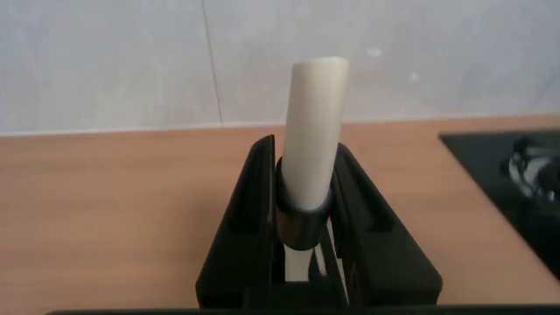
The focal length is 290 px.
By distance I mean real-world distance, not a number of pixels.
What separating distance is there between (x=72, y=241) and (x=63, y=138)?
304mm

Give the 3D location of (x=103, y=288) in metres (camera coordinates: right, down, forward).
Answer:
(-0.241, 0.172, 0.376)

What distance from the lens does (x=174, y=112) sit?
2.265 feet

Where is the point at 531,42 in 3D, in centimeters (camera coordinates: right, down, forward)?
(56.2, -26.7, 63.4)

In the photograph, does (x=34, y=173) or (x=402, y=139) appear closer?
(x=34, y=173)

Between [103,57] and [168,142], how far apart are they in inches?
8.70

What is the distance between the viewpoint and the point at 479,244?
452 millimetres

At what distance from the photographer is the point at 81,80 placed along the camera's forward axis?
2.033 feet

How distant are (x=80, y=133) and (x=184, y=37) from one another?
0.326 meters

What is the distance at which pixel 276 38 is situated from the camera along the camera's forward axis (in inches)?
23.18

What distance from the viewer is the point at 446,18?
1.914ft

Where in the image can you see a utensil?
(315, 122)

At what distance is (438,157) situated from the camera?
0.615 meters

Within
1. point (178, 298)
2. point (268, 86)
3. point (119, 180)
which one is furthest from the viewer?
point (268, 86)

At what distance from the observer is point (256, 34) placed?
0.581 metres

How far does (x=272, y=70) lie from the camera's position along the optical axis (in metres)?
0.635

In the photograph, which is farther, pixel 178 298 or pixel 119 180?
pixel 119 180

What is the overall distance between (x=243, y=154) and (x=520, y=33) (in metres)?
0.660
